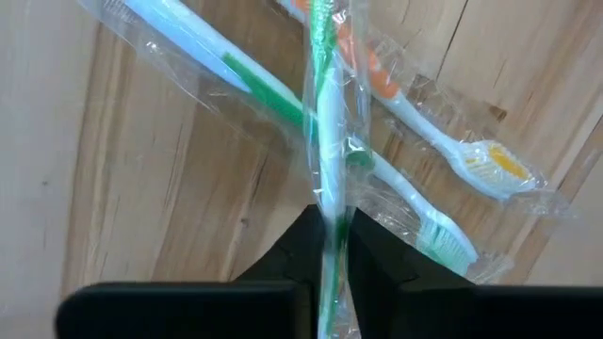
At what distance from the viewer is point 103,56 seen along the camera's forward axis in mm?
87

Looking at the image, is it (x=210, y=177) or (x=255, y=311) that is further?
(x=210, y=177)

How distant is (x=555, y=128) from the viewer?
12.4cm

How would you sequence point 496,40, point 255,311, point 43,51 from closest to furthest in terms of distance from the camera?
1. point 255,311
2. point 43,51
3. point 496,40

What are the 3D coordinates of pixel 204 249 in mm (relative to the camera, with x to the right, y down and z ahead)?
(-36, 29, 113)

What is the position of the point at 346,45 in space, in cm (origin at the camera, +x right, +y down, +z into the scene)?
(1.3, -3.9, 9.4)

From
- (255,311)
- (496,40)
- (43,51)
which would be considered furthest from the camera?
(496,40)

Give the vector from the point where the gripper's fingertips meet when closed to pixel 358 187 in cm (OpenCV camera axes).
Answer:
(1.0, -1.3, 0.3)

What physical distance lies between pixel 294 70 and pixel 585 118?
0.123 m

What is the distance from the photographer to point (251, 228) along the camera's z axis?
0.113 metres

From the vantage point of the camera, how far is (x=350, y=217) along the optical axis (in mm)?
95

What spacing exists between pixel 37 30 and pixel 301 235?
0.091 metres

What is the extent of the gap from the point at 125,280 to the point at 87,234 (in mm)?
22

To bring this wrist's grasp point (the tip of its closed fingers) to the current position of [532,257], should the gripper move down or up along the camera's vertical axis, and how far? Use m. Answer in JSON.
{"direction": "down", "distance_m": 0.022}

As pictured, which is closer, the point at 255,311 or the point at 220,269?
the point at 255,311

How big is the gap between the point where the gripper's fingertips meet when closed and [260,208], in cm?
2.7

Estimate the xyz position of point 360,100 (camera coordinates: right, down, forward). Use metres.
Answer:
(0.019, -0.023, 0.100)

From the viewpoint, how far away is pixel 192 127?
0.098 m

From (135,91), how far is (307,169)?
0.198 feet

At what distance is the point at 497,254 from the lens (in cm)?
14.1

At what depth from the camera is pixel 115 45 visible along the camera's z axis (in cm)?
8.7

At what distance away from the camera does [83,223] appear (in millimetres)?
101

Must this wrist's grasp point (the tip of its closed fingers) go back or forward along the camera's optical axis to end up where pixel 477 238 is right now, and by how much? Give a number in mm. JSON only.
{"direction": "forward", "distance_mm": 26}

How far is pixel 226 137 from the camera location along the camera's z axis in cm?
10.1

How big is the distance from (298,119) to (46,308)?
0.113 meters

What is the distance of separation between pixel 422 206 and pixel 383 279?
0.221ft
